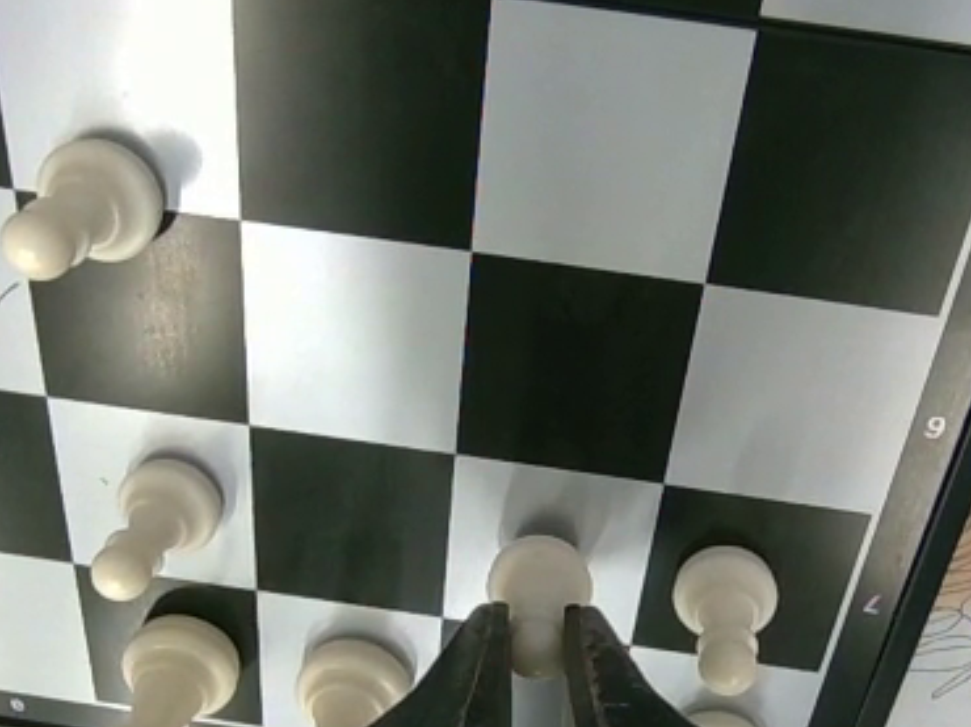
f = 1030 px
Which side of the white pawn seen at (98, 206) do I nudge, right or left, so it ends up farther from the middle of the image?
Right

Swinging the camera to the left, is the cream-white pawn seen at (723, 586) lost from view earlier or later than the middle of the current shot?
Earlier

In this photo, which way should my eyes move to go from the white pawn seen at (98, 206) to the cream-white pawn seen at (723, 586), left or right?
Right

A person stands in front of the camera, facing it. Which of their hands, right or left, is nearer to the board seen at (646, 284)?
Left

